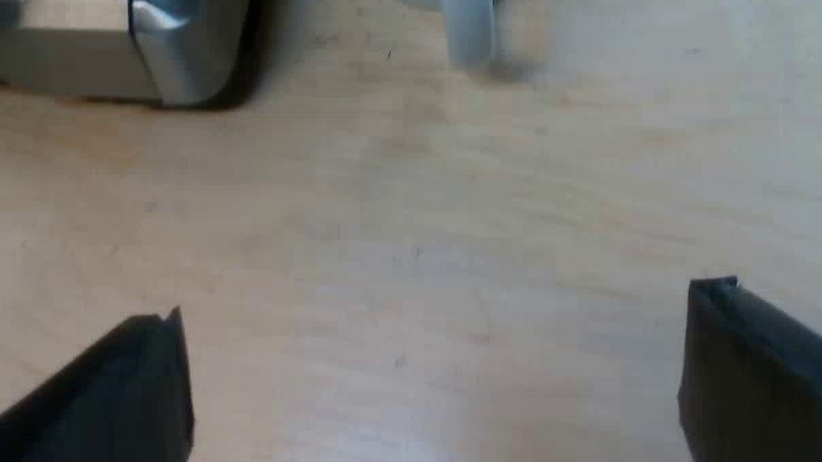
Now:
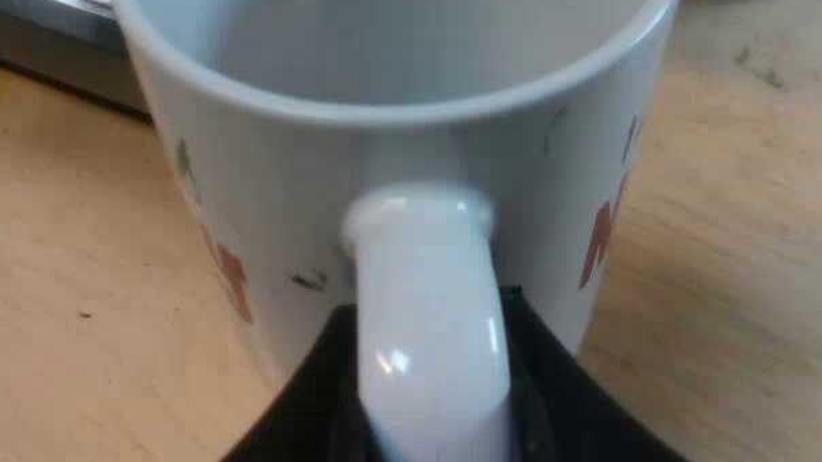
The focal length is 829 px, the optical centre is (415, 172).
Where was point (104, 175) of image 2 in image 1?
out of view
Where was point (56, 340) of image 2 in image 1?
out of view
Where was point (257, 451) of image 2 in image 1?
on the gripper
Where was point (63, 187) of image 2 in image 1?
out of view
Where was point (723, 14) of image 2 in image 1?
out of view
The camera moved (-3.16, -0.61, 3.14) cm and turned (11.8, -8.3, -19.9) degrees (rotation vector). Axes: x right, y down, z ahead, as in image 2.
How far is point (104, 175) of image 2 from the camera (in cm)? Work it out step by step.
In image 1: out of view, so can't triangulate
Estimated depth ~ 34.9 cm
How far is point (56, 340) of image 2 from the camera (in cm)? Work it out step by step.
In image 1: out of view, so can't triangulate
Estimated depth ~ 30.5 cm
